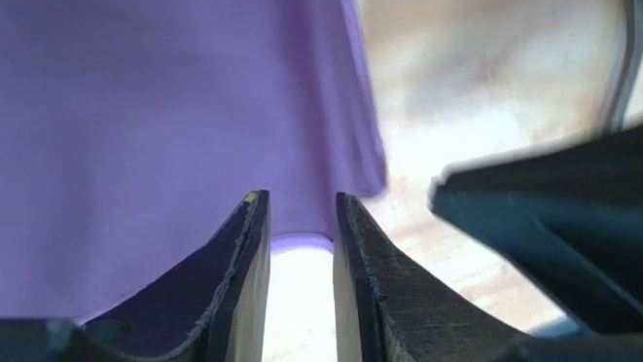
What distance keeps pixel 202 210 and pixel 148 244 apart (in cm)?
2.3

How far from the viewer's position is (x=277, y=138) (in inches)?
8.68

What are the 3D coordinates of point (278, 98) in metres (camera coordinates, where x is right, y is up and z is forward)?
(-0.014, 0.028, 0.209)

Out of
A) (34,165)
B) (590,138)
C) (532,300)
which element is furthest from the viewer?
(532,300)

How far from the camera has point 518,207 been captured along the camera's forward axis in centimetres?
17.8

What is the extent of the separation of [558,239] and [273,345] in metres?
0.165

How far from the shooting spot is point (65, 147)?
190 millimetres

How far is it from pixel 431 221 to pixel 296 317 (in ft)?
0.246

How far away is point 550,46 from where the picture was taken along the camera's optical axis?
24.2cm

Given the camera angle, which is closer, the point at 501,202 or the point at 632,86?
the point at 501,202

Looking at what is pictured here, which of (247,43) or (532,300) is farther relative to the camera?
(532,300)

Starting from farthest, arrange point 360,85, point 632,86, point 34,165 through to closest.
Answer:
point 632,86 > point 360,85 > point 34,165

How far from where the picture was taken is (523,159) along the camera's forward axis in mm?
182

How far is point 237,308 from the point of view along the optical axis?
0.276 ft

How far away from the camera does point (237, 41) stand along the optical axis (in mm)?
189

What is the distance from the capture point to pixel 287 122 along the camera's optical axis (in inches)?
8.54

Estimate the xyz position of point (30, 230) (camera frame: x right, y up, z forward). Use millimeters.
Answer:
(-95, -16, 206)

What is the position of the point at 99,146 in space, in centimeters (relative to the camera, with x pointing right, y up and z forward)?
(-6.9, 1.1, 19.5)

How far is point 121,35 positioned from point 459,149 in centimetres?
14.5

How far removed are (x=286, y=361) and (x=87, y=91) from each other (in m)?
0.181

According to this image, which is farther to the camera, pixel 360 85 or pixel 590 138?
pixel 360 85

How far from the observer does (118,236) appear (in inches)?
8.71

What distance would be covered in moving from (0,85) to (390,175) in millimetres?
146
